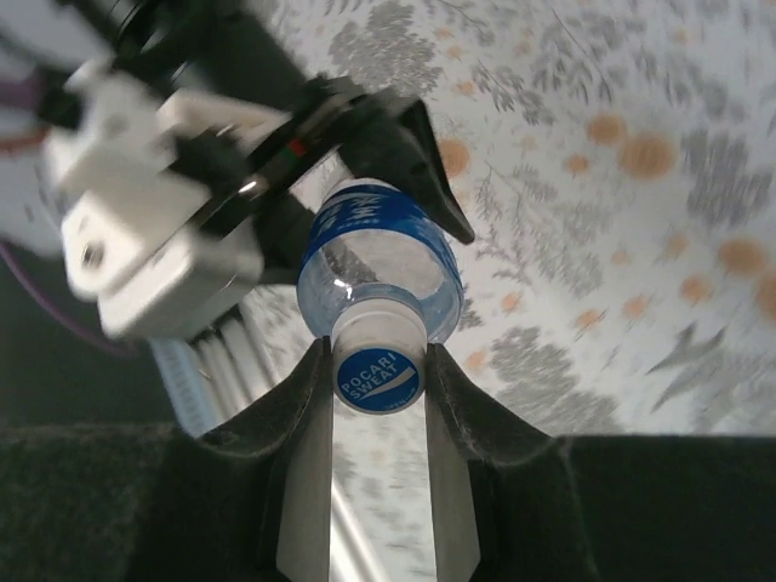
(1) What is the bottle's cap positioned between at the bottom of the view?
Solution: Two gripper fingers
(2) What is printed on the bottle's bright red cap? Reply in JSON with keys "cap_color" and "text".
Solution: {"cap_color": "blue and white, not red", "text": "POCARI SWEAT"}
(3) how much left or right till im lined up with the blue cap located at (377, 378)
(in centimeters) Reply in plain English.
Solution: 0.2 cm to the left to line up with the blue cap located at (377, 378).
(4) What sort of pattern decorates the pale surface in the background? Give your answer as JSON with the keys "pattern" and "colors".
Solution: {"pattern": "leafy sprigs and round spots", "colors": ["grey", "orange"]}
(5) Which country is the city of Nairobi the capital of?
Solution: Kenya
